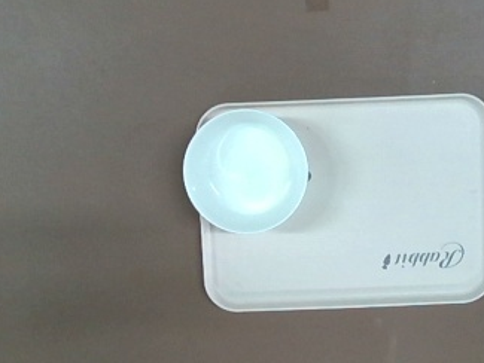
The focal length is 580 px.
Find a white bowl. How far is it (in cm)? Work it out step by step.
Pixel: (244, 159)
Opposite edges: (183, 171), (307, 171)
Span in the image = 307 - 183 = 124 px
Physical span ≈ 11.9 cm
Depth = focal length · physical span / span in the image = 580 · 11.9 / 124 = 55.7 cm
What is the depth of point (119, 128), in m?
0.603
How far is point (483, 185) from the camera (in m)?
0.599
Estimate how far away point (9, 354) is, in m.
0.624
